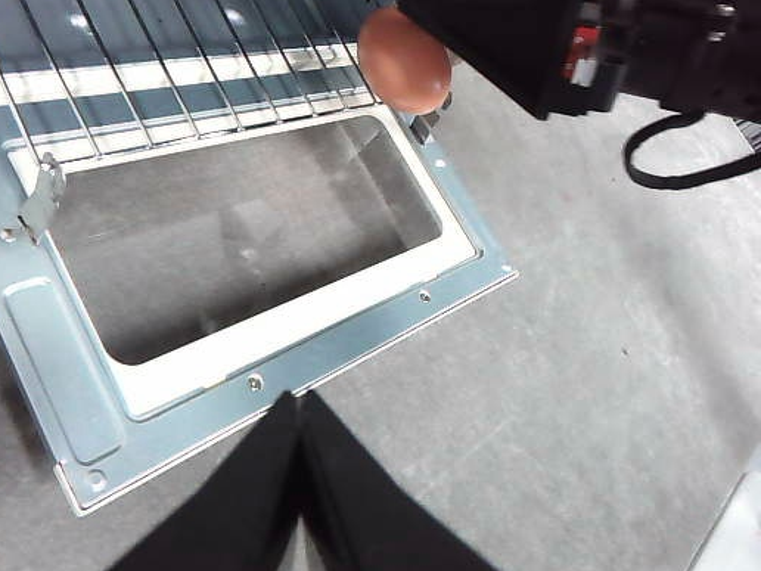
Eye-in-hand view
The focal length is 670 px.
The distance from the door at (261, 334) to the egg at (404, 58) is 14.6cm.
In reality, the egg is 3.8cm wide.
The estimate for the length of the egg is 5.6cm.
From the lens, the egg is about 31.7cm away.
